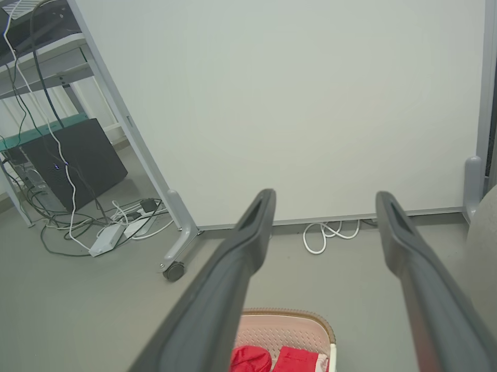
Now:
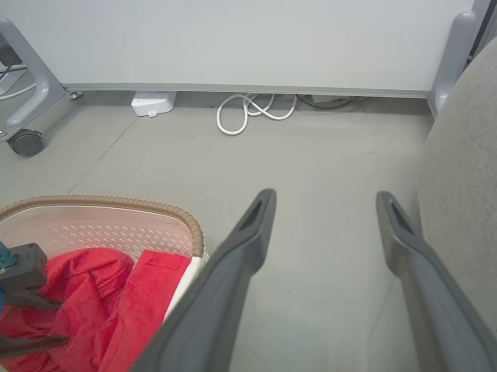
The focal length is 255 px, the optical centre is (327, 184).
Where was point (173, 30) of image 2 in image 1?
[280, 190]
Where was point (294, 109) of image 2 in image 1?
[359, 229]
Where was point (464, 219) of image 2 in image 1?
[493, 305]
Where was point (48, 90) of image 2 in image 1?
[189, 232]
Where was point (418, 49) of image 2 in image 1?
[446, 182]
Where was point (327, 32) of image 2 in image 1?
[380, 181]
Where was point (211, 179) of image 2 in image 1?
[308, 290]
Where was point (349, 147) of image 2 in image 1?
hidden
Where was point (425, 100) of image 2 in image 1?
[460, 213]
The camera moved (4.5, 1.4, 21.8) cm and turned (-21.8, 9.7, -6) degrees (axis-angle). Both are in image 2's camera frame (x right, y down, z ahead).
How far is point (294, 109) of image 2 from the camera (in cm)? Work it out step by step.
In image 1: (359, 229)
Lens distortion: small
With the camera's turn undone = (359, 229) rotated by (21.8, -9.7, 6) degrees = (316, 132)
Shift in y = 132 - 109 = 23 px
Pixels from centre = 132 - 184 = -52 px
Depth = (focal length * move down - pixels from centre * move ahead) / shift = (255 * 1.4 - (-52) * 21.8) / 23 = (357 - (-1133.6)) / 23 = 1490.6 / 23 = 64.8 cm
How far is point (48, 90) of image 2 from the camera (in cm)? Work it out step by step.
In image 1: (189, 232)
Lens distortion: too large to triangulate
Estimated depth ≈ 59.1 cm
